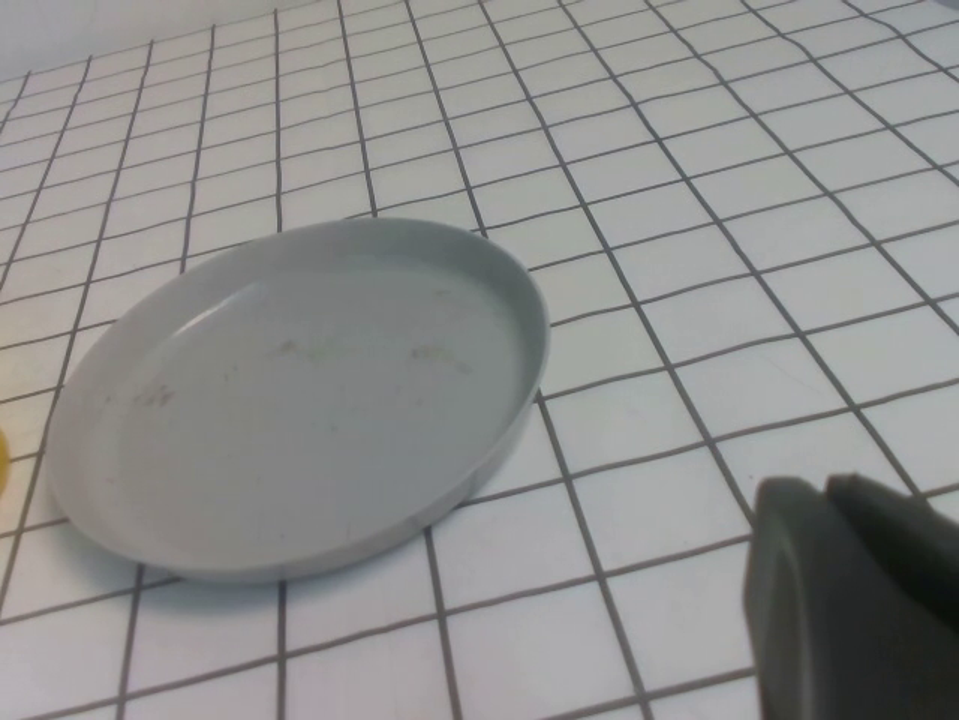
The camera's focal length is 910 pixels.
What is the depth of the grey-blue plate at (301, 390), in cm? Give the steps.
True size ≈ 18.7 cm
Opposite edges: (49, 478), (547, 328)
Apparent size = √((547 − 49)² + (478 − 328)²) = 520 px
Distance = focal length × true size ÷ apparent size = 910 × 18.7 ÷ 520 = 32.7 cm
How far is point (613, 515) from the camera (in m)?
0.289
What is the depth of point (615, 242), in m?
0.398
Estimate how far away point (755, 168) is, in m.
0.420
